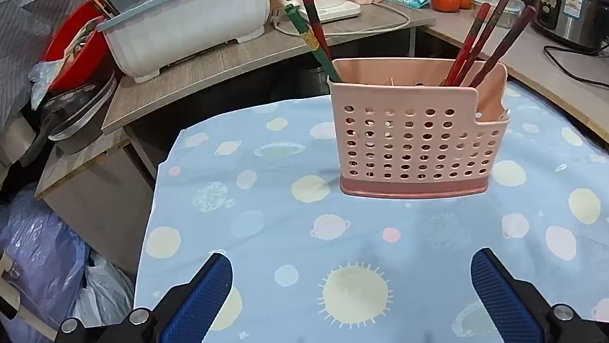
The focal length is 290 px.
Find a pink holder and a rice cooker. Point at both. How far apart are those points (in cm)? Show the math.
Pink holder: pixel (415, 138), depth ≈ 28.5 cm
Rice cooker: pixel (570, 4), depth ≈ 51.8 cm
Difference in the image plane ≈ 65.1 cm
Depth difference = 51.8 − 28.5 = 23.3 cm
Total distance = √(difference in the image plane² + depth difference²) = √(65.1² + 23.3²) = 69.1 cm
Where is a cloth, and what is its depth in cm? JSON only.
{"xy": [262, 238], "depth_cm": 31.1}
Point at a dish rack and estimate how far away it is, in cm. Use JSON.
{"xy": [191, 9], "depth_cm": 47.6}
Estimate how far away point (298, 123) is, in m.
0.460
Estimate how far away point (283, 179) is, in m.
0.375
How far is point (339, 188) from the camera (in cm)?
35.8
